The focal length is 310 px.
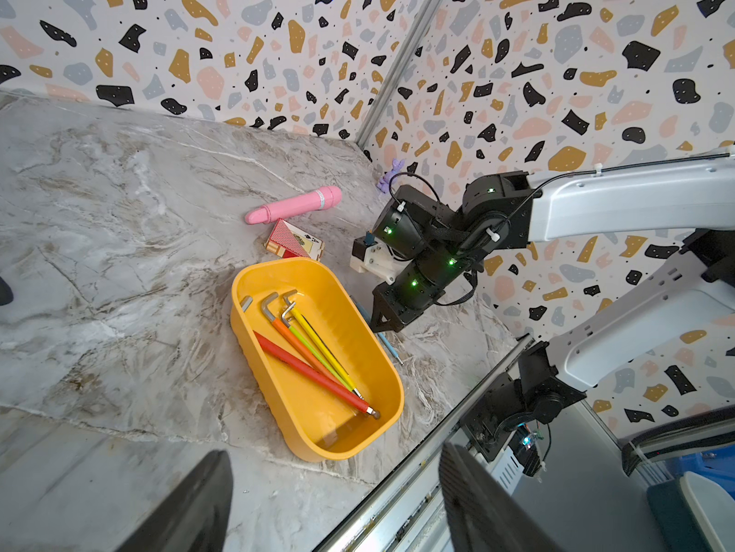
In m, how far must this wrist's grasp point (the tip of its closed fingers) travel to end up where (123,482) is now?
0.283

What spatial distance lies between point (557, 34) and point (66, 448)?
97.5cm

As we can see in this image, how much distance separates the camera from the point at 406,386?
493 mm

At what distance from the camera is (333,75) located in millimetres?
756

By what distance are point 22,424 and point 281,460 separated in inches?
9.19

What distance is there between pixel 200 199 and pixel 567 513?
2.516 feet

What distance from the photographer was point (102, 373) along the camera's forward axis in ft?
0.924

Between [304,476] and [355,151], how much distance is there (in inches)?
31.19

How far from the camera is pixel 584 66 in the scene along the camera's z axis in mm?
658

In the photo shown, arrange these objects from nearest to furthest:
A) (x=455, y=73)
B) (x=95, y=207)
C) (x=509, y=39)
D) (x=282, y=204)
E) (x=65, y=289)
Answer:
(x=65, y=289)
(x=95, y=207)
(x=282, y=204)
(x=509, y=39)
(x=455, y=73)

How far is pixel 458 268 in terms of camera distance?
14.99 inches

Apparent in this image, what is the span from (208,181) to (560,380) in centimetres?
62.5

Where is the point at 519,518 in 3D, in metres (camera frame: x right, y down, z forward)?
(0.031, 0.047, 0.065)

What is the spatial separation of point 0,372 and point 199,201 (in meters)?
0.312

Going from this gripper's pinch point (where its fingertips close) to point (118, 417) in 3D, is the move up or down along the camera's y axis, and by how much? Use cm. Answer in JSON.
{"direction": "down", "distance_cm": 7.5}

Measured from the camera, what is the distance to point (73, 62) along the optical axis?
0.438 metres

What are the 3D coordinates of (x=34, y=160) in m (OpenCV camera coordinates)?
(-0.437, -0.143, 0.364)

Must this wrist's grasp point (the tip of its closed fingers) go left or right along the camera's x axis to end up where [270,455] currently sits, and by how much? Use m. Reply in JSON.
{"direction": "left", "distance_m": 0.099}

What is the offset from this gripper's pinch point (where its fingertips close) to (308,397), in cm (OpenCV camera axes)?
(-6.8, 9.5, 29.5)

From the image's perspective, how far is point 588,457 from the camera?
65.2cm

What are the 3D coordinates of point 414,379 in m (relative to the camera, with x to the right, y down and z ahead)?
(0.073, 0.159, 0.511)

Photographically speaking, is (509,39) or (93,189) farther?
(509,39)

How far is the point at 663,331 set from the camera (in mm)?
389

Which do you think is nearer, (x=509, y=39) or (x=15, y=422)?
(x=15, y=422)

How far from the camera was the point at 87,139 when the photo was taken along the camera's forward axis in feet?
1.403

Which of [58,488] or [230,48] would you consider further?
[230,48]

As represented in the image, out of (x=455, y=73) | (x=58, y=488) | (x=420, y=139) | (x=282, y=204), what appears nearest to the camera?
(x=58, y=488)
